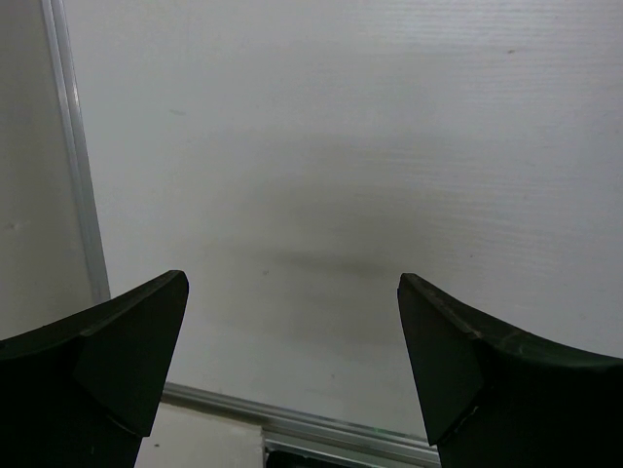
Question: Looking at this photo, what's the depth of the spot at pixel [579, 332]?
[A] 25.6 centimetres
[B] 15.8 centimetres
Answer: A

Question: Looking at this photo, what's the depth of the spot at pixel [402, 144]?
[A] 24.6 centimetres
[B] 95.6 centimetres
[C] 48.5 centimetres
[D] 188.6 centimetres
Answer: A

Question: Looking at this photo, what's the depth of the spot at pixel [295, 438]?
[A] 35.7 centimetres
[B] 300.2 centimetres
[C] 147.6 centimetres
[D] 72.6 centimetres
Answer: A

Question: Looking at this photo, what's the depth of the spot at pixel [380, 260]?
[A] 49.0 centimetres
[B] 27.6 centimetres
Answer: B

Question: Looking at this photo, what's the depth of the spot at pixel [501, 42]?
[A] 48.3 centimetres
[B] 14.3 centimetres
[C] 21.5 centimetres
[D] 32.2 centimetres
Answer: C

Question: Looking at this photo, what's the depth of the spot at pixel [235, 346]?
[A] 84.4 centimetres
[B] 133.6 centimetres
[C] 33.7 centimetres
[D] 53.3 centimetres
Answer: C

